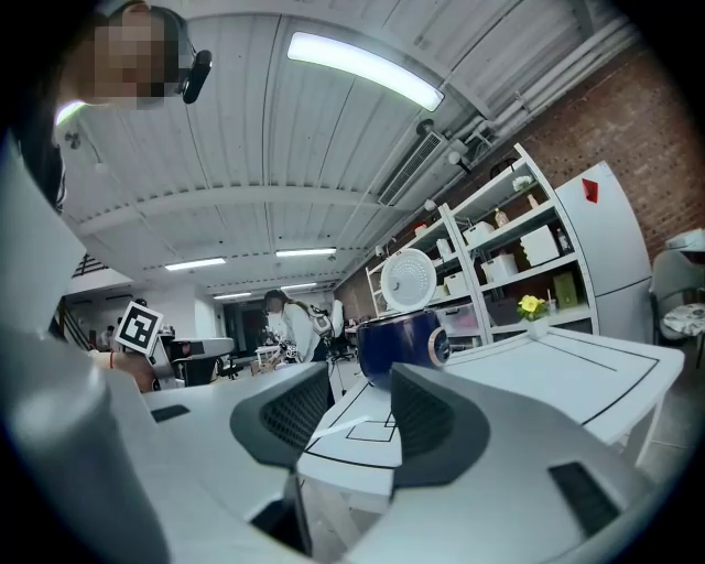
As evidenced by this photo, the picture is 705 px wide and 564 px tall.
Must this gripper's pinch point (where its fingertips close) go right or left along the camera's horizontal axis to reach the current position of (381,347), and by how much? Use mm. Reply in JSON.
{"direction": "right", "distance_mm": 76}

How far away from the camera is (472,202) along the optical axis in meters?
1.34

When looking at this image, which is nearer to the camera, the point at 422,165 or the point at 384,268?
the point at 384,268

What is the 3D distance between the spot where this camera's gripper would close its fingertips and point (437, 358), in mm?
381

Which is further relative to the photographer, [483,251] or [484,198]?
[483,251]

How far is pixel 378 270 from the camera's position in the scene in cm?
308.3

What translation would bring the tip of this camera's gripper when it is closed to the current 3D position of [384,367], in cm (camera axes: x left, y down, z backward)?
(-8.5, 17.7, -32.1)

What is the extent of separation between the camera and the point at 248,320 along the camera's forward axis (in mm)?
5084

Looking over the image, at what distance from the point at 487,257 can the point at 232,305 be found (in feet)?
22.16

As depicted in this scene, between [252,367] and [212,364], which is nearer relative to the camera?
[212,364]

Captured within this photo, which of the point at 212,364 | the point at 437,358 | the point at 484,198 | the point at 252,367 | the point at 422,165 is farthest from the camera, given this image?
the point at 252,367

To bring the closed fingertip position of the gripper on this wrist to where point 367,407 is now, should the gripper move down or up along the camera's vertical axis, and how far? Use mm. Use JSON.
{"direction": "down", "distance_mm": 277}

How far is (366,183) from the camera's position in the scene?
2.23m

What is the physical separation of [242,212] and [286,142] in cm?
129.8

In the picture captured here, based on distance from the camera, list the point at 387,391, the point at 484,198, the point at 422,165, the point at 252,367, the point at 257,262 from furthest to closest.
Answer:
1. the point at 257,262
2. the point at 252,367
3. the point at 422,165
4. the point at 484,198
5. the point at 387,391

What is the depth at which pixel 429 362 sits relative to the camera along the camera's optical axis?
0.39 m

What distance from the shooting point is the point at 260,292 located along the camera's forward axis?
16.587 ft

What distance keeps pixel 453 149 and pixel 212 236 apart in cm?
380.9

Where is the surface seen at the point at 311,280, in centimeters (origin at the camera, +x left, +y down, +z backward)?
(149.6, -11.2, -536.9)

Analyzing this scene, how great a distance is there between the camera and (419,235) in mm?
2021

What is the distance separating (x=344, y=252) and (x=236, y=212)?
2853mm

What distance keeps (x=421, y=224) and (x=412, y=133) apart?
3.743 ft

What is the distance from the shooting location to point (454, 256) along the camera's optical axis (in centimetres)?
159.6

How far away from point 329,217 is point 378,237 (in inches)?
57.93

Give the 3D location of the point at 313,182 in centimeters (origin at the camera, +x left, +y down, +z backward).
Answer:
(58.1, -136.4, -200.0)

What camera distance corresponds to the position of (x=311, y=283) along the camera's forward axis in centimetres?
532.7

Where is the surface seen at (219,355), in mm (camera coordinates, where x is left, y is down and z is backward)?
(217, 113, -208)
